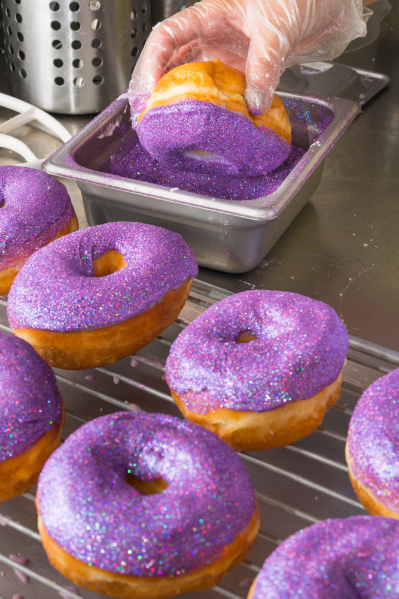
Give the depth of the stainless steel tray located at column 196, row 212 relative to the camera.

About 23.0 in.

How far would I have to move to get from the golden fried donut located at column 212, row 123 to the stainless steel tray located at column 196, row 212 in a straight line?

About 2.2 in.

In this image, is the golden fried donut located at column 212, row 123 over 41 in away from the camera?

No.

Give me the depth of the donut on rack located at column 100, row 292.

About 20.7 in.

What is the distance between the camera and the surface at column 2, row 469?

About 18.4 in.

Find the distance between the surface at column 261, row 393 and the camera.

About 19.1 in.

